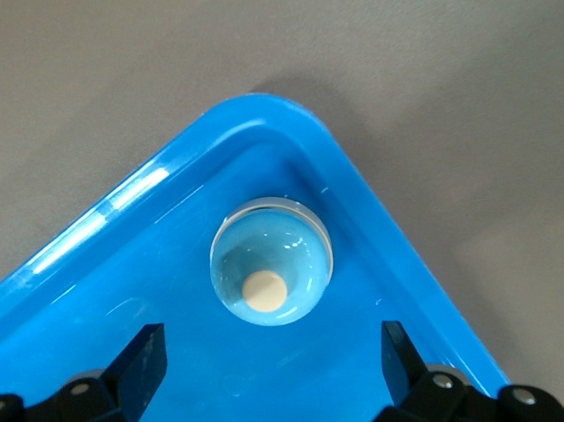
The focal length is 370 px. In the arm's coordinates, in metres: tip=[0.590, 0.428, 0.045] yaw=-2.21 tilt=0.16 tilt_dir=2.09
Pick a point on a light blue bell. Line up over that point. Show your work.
Light blue bell: pixel (272, 273)
Where the gripper would land: (274, 318)
Gap right in the picture ≈ 0.001 m
Gap up in the picture ≈ 0.026 m
Picture right, in the arm's axes = (cos(yaw), sin(yaw)) = (cos(-2.21), sin(-2.21)) = (-0.597, -0.803)
Picture up, in the arm's axes = (-sin(yaw), cos(yaw)) = (0.803, -0.597)
Move = gap right × picture right + gap up × picture up = 0.001 × (-0.597, -0.803) + 0.026 × (0.803, -0.597) = (0.020, -0.016) m
New position = tip + move = (0.590, 0.428) + (0.020, -0.016) = (0.610, 0.412) m
Distance to move = √(0.020² + (-0.016)²) = 0.026 m
Lined up before the move (within 0.02 m)? 0.026 ≥ 0.02, so no
